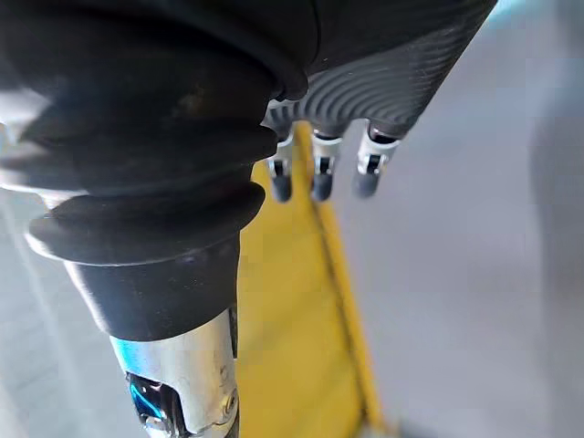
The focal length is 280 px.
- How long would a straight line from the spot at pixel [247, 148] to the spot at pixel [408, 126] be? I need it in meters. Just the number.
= 0.07
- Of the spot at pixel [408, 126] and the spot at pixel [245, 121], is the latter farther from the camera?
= No
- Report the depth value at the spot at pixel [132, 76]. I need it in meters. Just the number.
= 0.04
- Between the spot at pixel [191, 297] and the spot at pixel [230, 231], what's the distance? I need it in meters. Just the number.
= 0.02
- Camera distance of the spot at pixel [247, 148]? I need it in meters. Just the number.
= 0.06
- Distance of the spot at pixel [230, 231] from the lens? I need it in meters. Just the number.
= 0.06
